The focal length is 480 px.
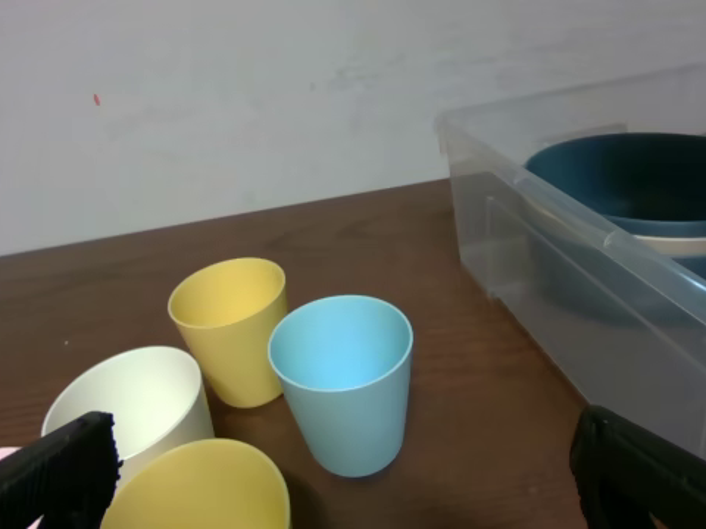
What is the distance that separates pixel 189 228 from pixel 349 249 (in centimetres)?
22.8

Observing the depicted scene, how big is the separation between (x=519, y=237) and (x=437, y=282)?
12.9cm

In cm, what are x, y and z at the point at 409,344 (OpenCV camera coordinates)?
(2.8, 4.1, 24.5)

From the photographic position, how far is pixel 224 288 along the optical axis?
0.339 metres

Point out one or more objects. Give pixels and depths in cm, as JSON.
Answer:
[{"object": "bin wall", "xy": [625, 318], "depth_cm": 22.3}, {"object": "light blue cup", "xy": [343, 373], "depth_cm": 30.3}]

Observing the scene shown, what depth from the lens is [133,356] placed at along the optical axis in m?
0.260

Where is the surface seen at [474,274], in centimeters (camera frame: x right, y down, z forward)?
(10.6, 0.8, 42.4)

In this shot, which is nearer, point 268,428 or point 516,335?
point 268,428

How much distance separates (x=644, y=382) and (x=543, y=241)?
9.1 centimetres

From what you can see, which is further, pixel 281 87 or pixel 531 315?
pixel 281 87

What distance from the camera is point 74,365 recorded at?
0.392m

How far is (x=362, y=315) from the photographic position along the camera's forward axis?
28.1 cm

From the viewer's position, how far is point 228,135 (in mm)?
561

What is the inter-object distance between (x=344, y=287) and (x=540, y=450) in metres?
0.220

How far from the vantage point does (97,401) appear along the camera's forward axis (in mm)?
256

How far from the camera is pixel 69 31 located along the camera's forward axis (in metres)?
0.485

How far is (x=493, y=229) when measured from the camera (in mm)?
347

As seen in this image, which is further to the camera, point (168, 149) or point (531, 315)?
point (168, 149)
